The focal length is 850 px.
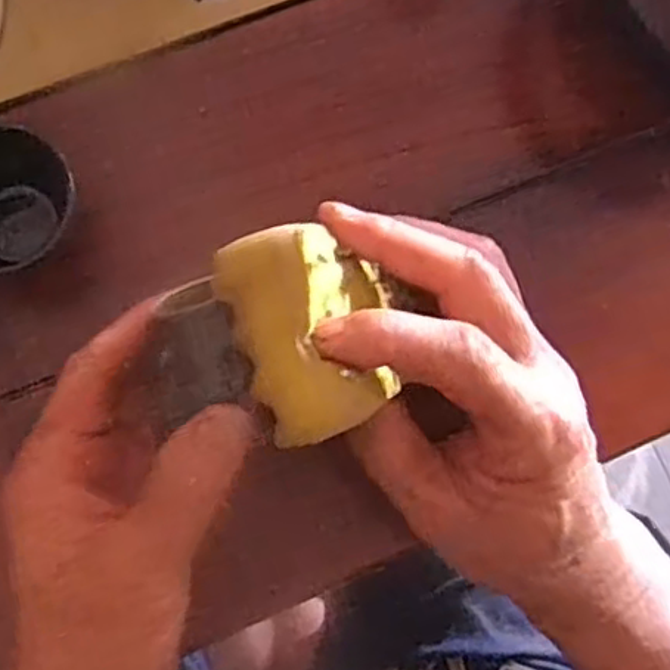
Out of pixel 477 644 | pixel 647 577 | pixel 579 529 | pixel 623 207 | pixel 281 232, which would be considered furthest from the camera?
pixel 477 644

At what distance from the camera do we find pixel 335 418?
27.0cm

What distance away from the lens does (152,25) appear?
1.406 ft

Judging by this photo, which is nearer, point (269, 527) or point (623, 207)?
point (269, 527)

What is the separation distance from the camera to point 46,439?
28.8 cm

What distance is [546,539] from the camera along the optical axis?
0.30m

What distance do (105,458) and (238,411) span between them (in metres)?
0.06

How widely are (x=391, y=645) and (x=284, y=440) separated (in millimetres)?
325

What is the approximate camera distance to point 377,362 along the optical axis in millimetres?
269

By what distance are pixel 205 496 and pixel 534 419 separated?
107 mm

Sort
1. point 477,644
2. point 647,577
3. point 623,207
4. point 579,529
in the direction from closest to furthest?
1. point 579,529
2. point 647,577
3. point 623,207
4. point 477,644

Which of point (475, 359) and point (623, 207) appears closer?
point (475, 359)

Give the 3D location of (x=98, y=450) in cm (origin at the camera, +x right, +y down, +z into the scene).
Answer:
(-8.4, 4.1, 29.5)

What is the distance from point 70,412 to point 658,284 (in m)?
0.28

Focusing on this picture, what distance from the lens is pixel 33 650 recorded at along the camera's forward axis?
0.28 meters

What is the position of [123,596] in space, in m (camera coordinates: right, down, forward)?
(-0.068, 0.082, 0.270)

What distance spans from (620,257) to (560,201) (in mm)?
41

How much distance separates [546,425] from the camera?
0.28 metres

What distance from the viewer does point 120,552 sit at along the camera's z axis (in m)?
0.27

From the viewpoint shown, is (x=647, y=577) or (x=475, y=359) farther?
(x=647, y=577)

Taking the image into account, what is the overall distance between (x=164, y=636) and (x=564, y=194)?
0.938 feet

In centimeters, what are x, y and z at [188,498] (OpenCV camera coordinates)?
(-4.7, 5.1, 27.0)

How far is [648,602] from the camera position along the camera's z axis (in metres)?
0.33
